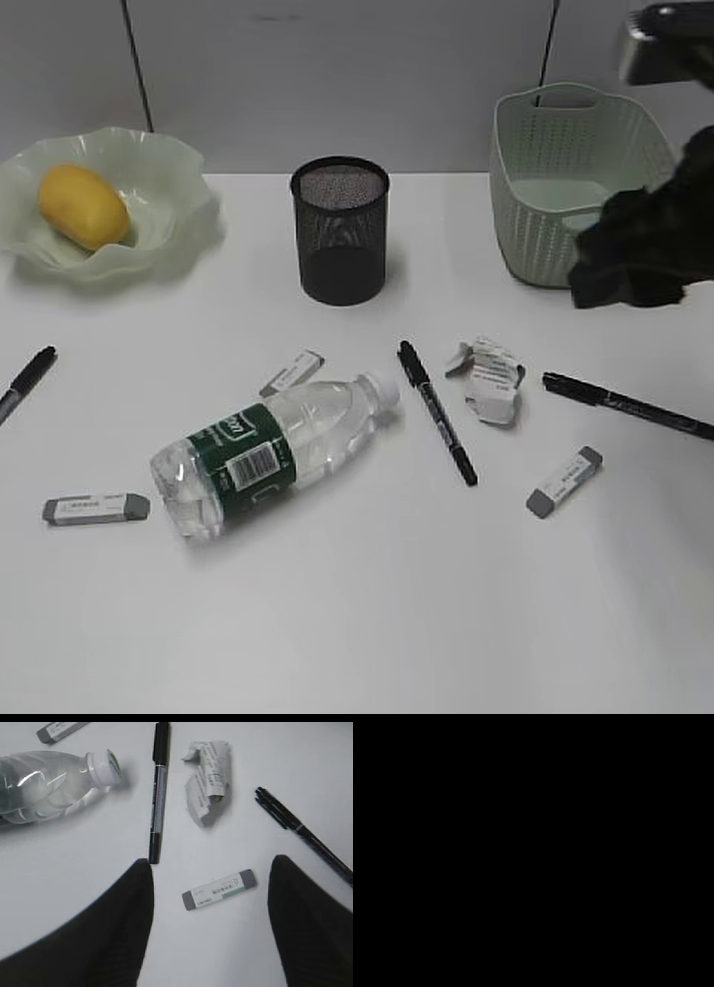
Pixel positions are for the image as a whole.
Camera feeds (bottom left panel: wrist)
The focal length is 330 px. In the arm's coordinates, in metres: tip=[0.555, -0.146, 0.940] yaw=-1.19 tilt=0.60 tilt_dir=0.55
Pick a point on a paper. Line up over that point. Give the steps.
Paper: pixel (210, 782)
Going straight down, the gripper lands at: (231, 874)
Error right in the image ≈ -0.013 m
Error up in the image ≈ 0.073 m
Image right, in the arm's axes = (cos(yaw), sin(yaw)) = (cos(-1.19), sin(-1.19)) = (0.372, -0.928)
Image up, in the arm's axes = (-sin(yaw), cos(yaw)) = (0.928, 0.372)
Move = error right × image right + error up × image up = -0.013 × (0.372, -0.928) + 0.073 × (0.928, 0.372) = (0.063, 0.039) m
Target = tip + move = (0.555, -0.146) + (0.063, 0.039) = (0.618, -0.107) m
Length of the move = √(0.063² + 0.039²) = 0.074 m
Lined up already (within 0.02 m)? 0.074 ≥ 0.02, so no
